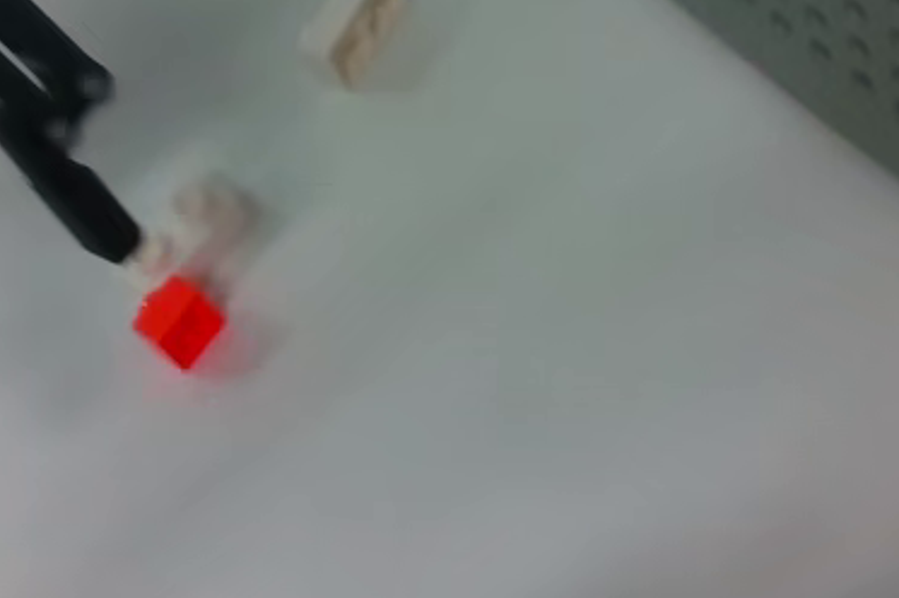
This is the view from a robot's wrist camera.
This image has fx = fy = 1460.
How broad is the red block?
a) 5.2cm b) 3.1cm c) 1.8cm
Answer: c)
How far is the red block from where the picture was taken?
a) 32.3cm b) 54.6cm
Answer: a)
